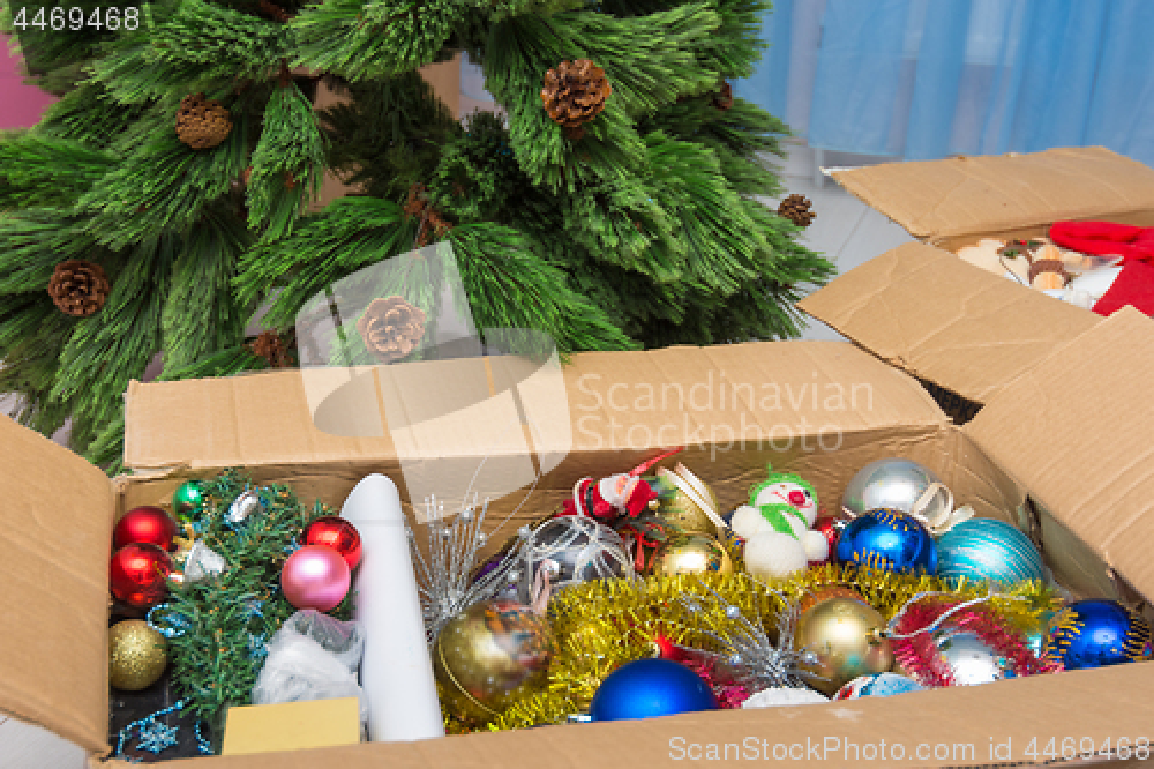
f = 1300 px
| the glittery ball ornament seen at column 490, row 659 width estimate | 8 centimeters |
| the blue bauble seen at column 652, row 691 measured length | 7 centimeters |
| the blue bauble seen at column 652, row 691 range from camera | 78 centimeters |
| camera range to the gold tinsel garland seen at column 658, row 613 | 87 centimeters |
